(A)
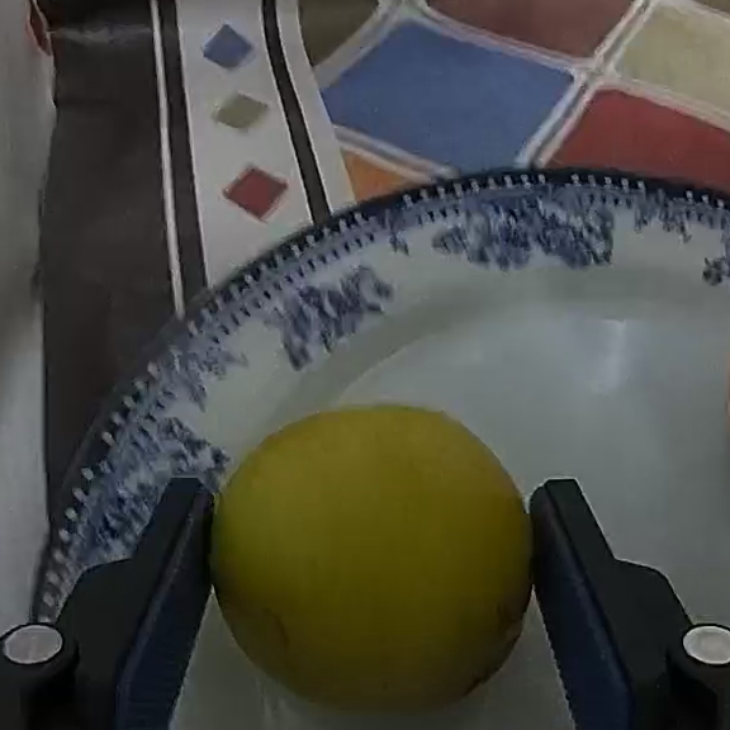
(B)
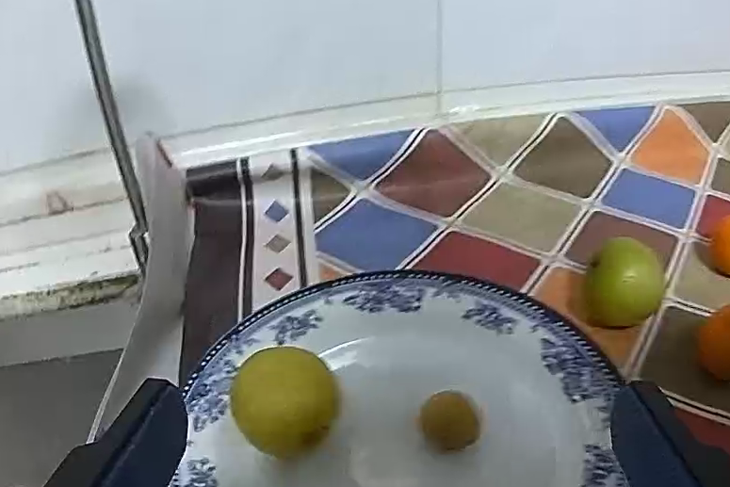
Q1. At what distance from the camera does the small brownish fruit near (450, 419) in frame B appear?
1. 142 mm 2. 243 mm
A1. 2.

